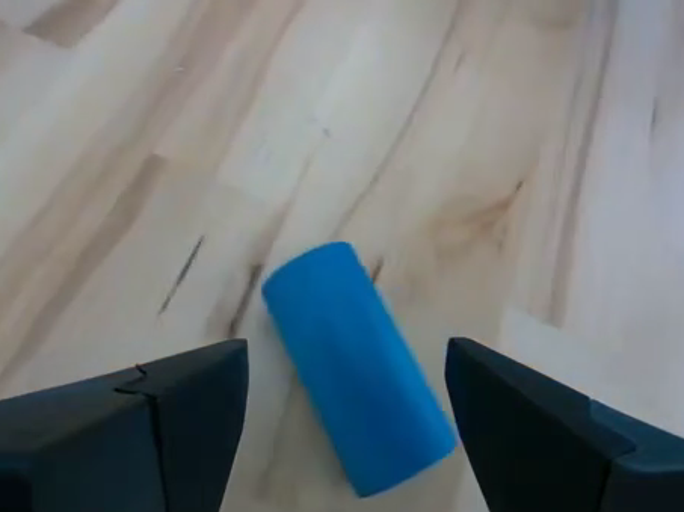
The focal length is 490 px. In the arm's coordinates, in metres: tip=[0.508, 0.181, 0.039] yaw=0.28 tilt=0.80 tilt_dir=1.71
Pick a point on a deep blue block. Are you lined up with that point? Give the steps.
Deep blue block: at (358, 367)
Going straight down, the gripper lands at: (333, 379)
Offset right in the image ~ 0.006 m
Offset up in the image ~ 0.003 m
Image right, in the arm's axes = (cos(yaw), sin(yaw)) = (cos(0.28), sin(0.28)) = (0.961, 0.276)
Image up, in the arm's axes = (-sin(yaw), cos(yaw)) = (-0.276, 0.961)
Move = offset right * image right + offset up * image up = 0.006 * (0.961, 0.276) + 0.003 * (-0.276, 0.961) = (0.005, 0.005) m
New position = tip + move = (0.508, 0.181) + (0.005, 0.005) = (0.513, 0.186) m
Length of the move = sqrt(0.005**2 + 0.005**2) = 0.007 m
Lined up (within 0.02 m)? 0.007 < 0.02, so yes
